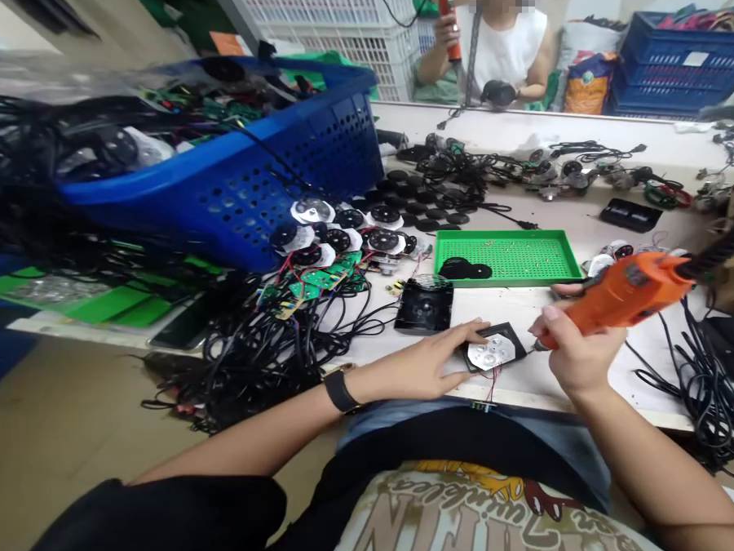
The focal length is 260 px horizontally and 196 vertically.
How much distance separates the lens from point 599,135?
2.071ft

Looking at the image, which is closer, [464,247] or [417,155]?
[464,247]

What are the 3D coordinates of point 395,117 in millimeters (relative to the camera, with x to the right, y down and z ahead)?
(97, -706, 945)

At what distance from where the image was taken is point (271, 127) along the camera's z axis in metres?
0.404

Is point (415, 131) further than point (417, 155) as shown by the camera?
Yes

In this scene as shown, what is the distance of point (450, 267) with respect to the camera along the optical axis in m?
0.440

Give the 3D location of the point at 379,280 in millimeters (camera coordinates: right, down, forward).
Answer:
(21, 12, 483)

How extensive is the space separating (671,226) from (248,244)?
74.1 cm

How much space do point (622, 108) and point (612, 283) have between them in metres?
2.386

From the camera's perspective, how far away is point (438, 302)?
0.402 metres

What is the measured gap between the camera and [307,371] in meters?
0.397

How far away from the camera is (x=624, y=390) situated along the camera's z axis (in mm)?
240

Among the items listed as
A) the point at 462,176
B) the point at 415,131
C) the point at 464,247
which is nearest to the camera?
the point at 464,247

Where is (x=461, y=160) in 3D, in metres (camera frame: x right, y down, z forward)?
(0.224, -0.385, 0.637)

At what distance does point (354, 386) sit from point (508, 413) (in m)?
0.277

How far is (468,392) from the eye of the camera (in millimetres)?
309

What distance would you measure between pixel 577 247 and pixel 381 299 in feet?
1.239

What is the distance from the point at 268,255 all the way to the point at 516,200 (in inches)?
19.84

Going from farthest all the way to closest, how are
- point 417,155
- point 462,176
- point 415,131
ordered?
1. point 415,131
2. point 417,155
3. point 462,176

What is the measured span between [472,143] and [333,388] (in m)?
0.885

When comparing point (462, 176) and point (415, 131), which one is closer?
point (462, 176)

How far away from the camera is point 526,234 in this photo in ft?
1.457

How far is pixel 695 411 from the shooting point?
18.1cm
